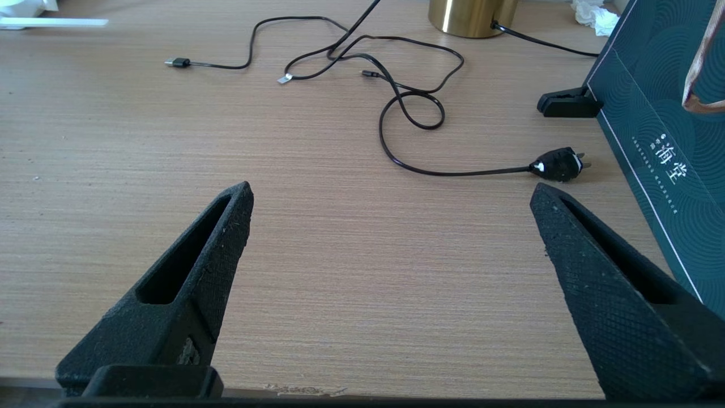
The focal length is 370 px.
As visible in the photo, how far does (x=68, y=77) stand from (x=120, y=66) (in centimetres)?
6.0

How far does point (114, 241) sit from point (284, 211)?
14.4cm

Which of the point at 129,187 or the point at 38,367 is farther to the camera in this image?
the point at 129,187

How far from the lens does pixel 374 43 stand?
481 millimetres

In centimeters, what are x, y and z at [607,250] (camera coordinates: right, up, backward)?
(6.0, -1.1, -9.0)

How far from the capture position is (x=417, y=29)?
498mm

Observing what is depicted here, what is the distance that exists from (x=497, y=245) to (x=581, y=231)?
0.219m

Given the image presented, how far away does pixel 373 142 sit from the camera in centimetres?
37.2

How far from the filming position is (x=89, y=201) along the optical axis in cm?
33.0

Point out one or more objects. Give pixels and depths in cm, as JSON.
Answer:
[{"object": "dark box", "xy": [668, 142], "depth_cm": 29.9}]

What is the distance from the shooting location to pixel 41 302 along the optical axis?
0.274m

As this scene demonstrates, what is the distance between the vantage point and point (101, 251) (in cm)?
30.0

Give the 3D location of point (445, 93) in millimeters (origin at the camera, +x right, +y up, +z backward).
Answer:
(92, 127, -418)

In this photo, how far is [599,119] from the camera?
1.281ft

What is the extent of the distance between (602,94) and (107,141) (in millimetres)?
525

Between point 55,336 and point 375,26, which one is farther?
point 375,26

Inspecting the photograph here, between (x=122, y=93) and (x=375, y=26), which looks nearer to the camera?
(x=122, y=93)

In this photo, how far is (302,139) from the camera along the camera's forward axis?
1.230ft
